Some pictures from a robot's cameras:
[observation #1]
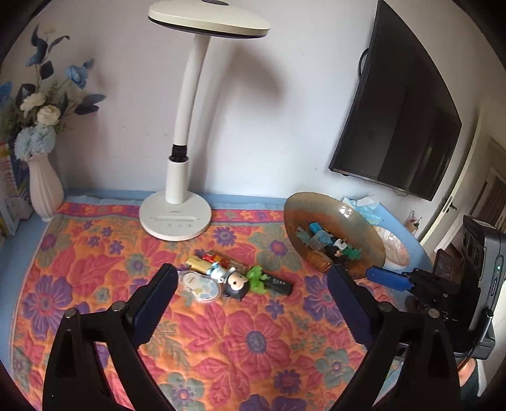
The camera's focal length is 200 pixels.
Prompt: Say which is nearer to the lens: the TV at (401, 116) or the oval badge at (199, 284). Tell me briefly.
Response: The oval badge, I think.

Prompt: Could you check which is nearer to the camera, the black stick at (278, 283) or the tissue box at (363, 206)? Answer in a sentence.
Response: The nearer one is the black stick.

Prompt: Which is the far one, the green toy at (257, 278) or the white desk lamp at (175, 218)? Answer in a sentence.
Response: It would be the white desk lamp.

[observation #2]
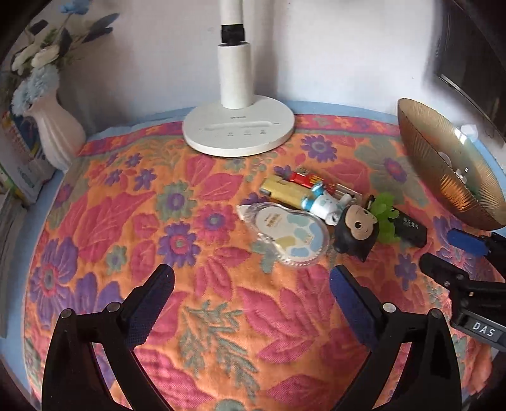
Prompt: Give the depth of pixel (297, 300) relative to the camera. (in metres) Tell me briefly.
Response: About 0.131 m from the camera.

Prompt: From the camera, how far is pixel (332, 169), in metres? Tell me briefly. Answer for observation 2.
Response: 0.207 m from the camera.

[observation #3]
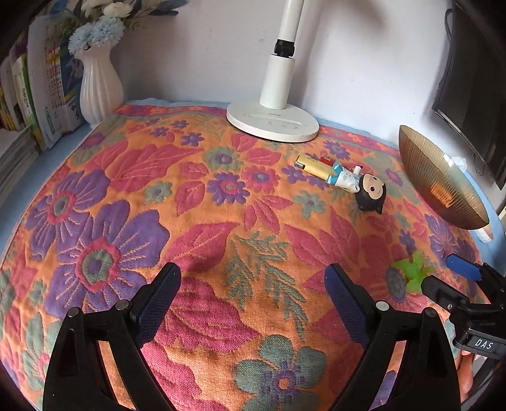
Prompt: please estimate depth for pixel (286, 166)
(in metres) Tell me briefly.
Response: Roughly 0.221 m from the viewpoint.

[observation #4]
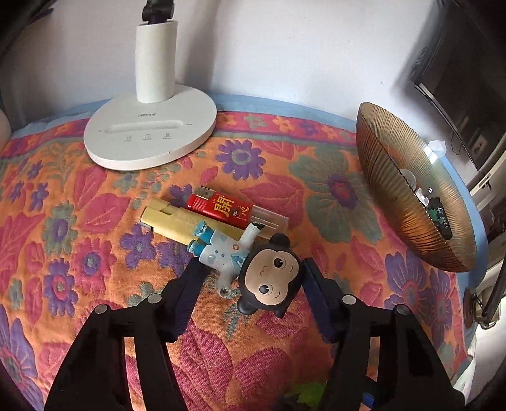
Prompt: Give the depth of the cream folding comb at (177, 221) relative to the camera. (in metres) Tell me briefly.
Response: Close to 0.123 m.

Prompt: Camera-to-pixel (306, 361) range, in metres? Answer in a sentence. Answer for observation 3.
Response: It's about 0.092 m away.

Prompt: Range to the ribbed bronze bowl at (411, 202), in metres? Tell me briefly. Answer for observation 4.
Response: About 0.115 m from the camera.

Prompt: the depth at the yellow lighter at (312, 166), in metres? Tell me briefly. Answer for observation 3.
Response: Roughly 0.214 m.

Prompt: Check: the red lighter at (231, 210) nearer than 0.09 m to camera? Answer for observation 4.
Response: no

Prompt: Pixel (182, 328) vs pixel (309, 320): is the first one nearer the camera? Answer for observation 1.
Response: yes

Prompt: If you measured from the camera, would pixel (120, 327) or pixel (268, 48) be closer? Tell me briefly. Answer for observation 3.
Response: Pixel (120, 327).

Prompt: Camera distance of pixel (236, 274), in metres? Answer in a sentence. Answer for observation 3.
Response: I'd say 0.129 m.

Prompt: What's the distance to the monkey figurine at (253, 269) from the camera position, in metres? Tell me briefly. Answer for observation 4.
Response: Around 0.098 m.

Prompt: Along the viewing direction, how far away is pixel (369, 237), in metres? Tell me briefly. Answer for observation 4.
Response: 0.170 m.

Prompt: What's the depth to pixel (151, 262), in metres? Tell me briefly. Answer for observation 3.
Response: Approximately 0.122 m.

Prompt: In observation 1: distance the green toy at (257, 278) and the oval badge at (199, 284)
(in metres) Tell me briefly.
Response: Roughly 0.093 m.

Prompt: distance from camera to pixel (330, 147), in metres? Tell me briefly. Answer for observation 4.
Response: 0.234 m or so.

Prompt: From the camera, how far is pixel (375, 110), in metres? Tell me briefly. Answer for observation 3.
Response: 0.363 m, roughly.

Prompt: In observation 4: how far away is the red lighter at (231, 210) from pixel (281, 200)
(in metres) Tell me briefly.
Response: ~0.052 m

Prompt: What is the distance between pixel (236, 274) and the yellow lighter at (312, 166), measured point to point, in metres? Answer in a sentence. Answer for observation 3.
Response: It comes to 0.152 m.

